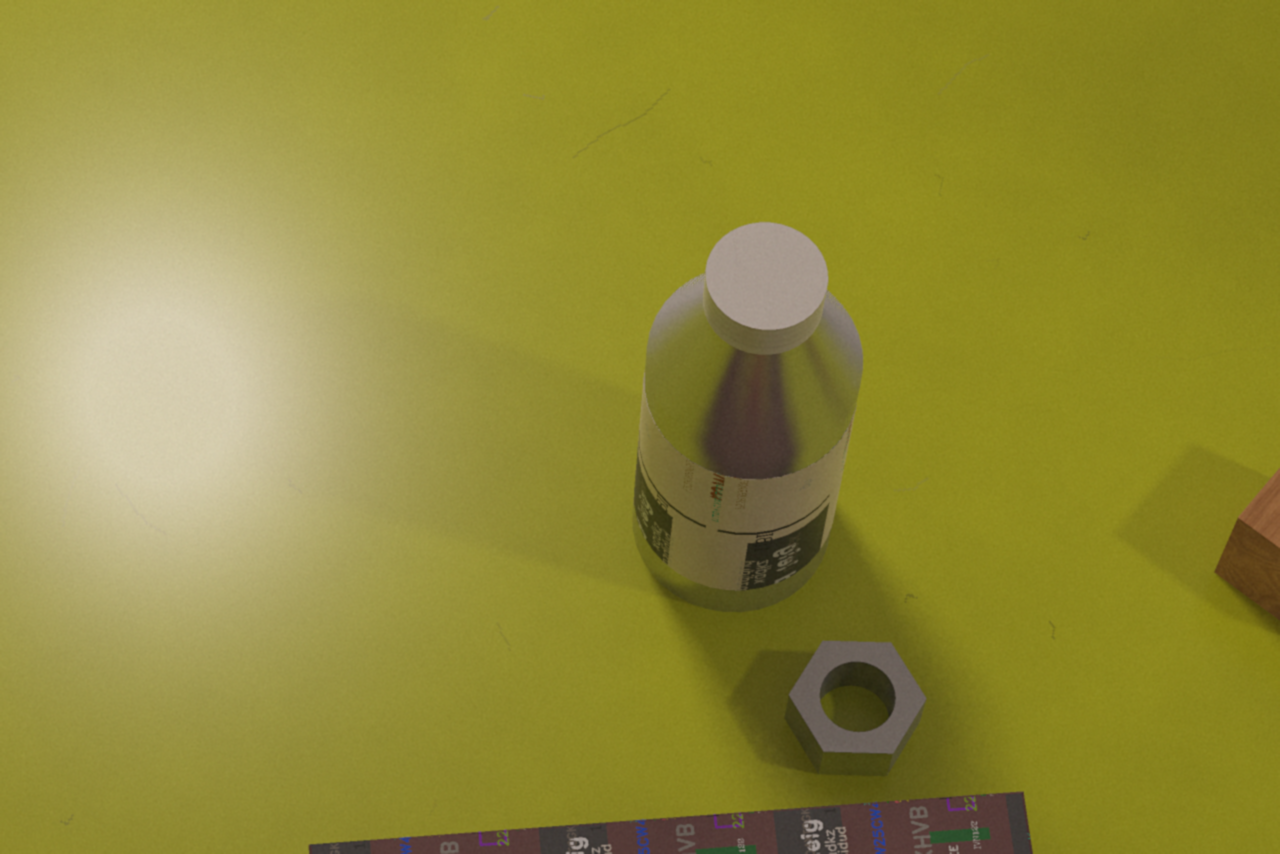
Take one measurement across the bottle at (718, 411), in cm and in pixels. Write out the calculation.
Real size ≈ 5.4 cm
Endpoints: (642, 399), (850, 434)
Size in pixels = √((850 - 642)² + (434 - 399)²) = 211 px
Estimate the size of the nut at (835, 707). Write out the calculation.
Real size ≈ 3.6 cm
Endpoints: (787, 706), (922, 710)
Size in pixels = √((922 - 787)² + (710 - 706)²) = 135 px
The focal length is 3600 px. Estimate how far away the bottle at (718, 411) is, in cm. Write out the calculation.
Depth = focal length · real size / size in pixels = 3600 · 5.4 / 211 = 92.1 cm
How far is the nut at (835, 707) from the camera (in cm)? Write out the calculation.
Depth = focal length · real size / size in pixels = 3600 · 3.6 / 135 = 96.0 cm
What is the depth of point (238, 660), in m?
0.981
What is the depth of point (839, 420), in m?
0.911
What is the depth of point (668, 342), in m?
0.908
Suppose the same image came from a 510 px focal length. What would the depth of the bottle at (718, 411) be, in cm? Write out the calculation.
Depth = focal length · real size / size in pixels = 510 · 5.4 / 211 = 13.1 cm
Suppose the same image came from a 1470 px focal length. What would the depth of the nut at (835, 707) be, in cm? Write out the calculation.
Depth = focal length · real size / size in pixels = 1470 · 3.6 / 135 = 39.2 cm
